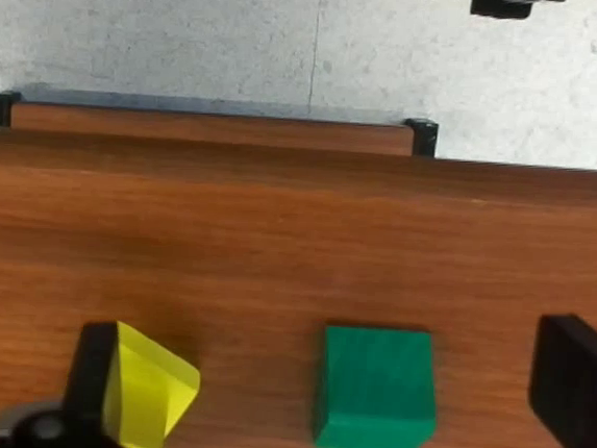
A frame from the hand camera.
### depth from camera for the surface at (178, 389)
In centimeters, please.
Roughly 20.6 centimetres.

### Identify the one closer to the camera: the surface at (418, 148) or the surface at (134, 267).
The surface at (134, 267).

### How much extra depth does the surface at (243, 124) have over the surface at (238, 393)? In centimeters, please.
Roughly 68.1 centimetres.

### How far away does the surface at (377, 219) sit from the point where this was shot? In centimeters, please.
Roughly 21.4 centimetres.

